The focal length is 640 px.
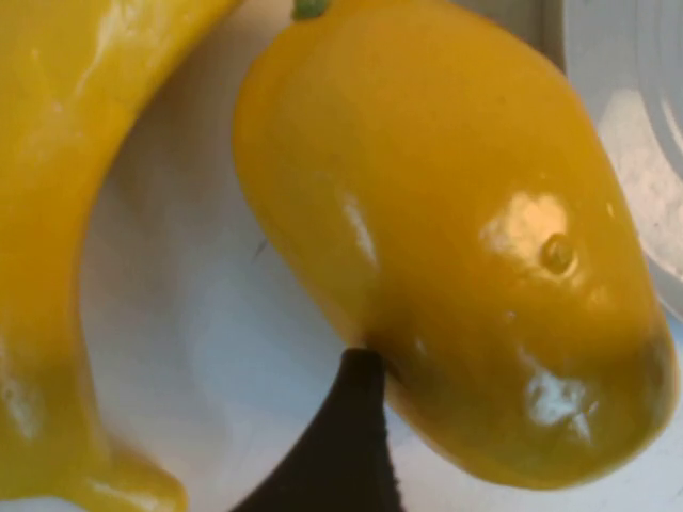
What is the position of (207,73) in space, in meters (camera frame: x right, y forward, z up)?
(-0.026, 0.132, 0.039)

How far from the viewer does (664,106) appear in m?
0.142

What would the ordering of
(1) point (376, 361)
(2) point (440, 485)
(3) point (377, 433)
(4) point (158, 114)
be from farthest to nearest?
(2) point (440, 485)
(4) point (158, 114)
(1) point (376, 361)
(3) point (377, 433)

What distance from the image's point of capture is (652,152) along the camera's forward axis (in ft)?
0.475

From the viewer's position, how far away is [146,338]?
136 millimetres

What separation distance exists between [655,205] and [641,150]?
0.52 inches

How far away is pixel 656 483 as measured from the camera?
0.172m

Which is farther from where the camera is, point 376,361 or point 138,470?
point 138,470

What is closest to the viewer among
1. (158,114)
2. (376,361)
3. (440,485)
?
(376,361)

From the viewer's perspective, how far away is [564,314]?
0.099 m

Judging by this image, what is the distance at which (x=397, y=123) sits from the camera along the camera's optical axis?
0.320 feet

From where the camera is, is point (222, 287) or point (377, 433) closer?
point (377, 433)

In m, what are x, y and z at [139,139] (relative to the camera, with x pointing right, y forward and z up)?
(-0.040, 0.131, 0.025)

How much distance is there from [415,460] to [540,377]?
64 millimetres

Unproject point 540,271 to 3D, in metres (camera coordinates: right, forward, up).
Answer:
(0.031, 0.098, -0.001)

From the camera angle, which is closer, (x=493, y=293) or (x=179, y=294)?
(x=493, y=293)

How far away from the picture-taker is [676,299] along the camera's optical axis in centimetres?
15.3

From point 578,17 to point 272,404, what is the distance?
103mm

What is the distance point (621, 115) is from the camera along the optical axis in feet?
0.461

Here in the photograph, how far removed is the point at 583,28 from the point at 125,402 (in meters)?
0.122

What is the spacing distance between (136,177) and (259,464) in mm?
68

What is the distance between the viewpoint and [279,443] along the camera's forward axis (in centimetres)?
14.5
